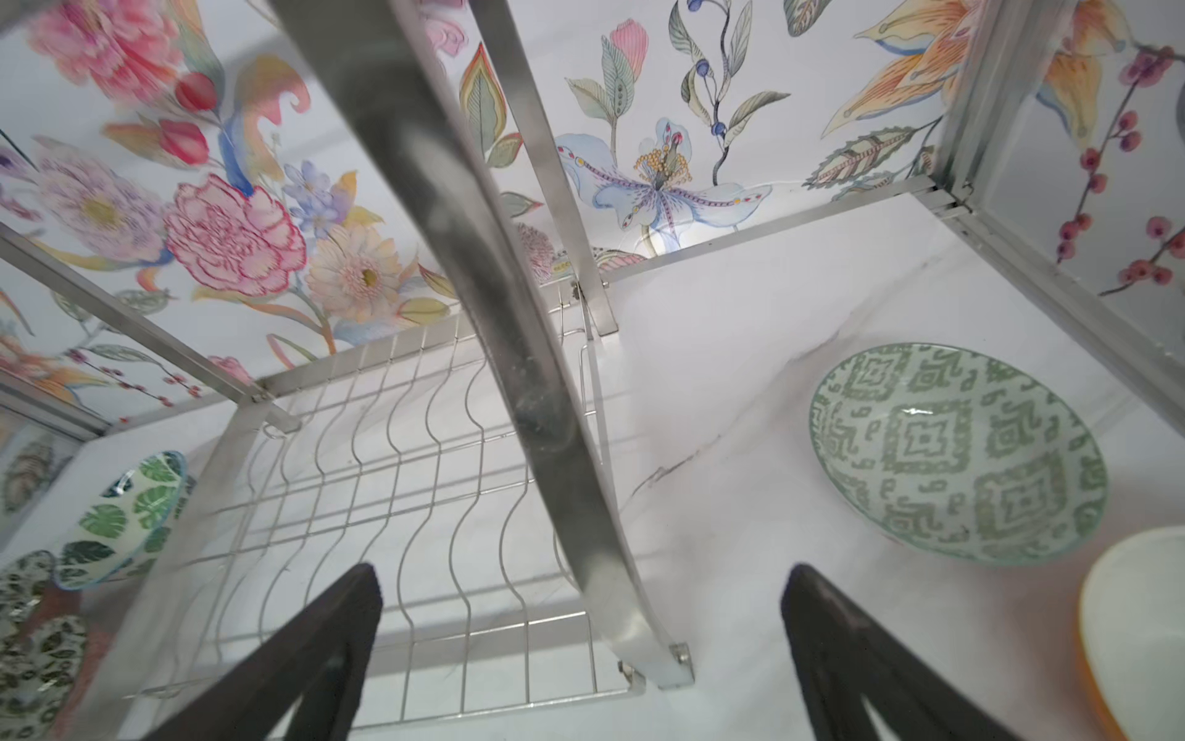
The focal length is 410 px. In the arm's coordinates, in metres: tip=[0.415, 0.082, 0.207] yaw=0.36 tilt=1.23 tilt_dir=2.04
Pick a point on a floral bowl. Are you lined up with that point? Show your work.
Floral bowl: at (952, 449)
Spot straight below the gripper: (687, 696)
Offset right in the image: about 0.179 m
Offset up in the image: about 0.108 m
Image right, in the arm's axes = (cos(yaw), sin(yaw)) = (cos(0.36), sin(0.36)) = (0.936, 0.352)
Image up, in the arm's axes = (-sin(yaw), cos(yaw)) = (-0.352, 0.936)
Move = offset right * image right + offset up * image up = 0.179 * (0.936, 0.352) + 0.108 * (-0.352, 0.936) = (0.130, 0.164) m
Goal = tip + move = (0.415, 0.082) + (0.130, 0.164) = (0.545, 0.246) m
Distance to move = sqrt(0.130^2 + 0.164^2) = 0.209 m
Lined up (within 0.02 m)? 0.209 >= 0.02, so no
